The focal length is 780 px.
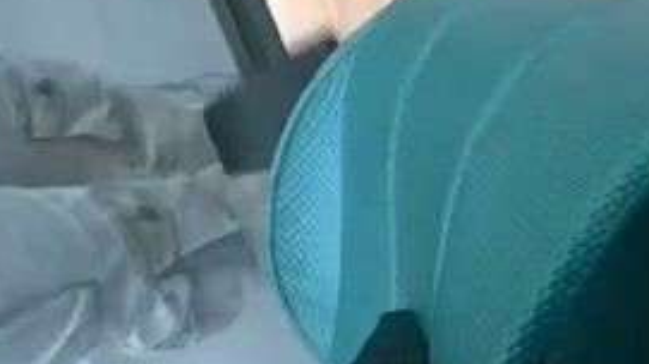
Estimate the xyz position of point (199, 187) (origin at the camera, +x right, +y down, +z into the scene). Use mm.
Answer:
(-138, 7, 868)

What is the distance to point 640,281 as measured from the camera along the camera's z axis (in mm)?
122

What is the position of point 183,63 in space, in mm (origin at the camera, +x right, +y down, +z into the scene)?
(-266, -224, 1485)

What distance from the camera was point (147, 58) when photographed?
153.8cm

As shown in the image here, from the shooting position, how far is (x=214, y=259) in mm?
828

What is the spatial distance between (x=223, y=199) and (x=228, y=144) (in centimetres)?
61.8

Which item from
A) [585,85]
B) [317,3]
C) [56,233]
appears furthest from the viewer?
[56,233]

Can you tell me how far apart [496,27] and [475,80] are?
0.39 inches

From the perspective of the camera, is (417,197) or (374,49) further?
(374,49)

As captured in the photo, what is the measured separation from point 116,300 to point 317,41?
1.789 ft

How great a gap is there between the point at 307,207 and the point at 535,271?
8.2 cm

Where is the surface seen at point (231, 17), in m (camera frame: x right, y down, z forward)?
(-0.031, -0.055, 0.262)

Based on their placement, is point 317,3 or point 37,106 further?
point 37,106

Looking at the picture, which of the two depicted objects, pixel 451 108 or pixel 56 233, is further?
pixel 56 233

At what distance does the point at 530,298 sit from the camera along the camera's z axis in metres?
0.074

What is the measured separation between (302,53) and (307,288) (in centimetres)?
10.7

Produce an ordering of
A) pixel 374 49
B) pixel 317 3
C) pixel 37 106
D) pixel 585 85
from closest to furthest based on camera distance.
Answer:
pixel 585 85, pixel 374 49, pixel 317 3, pixel 37 106

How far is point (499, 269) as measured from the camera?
82 mm

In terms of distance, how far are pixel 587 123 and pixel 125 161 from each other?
0.911m

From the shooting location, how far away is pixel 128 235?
2.458 feet

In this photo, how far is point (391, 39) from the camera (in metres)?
0.141

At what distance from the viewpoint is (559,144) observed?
0.273 feet

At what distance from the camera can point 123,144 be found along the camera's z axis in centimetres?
95.8
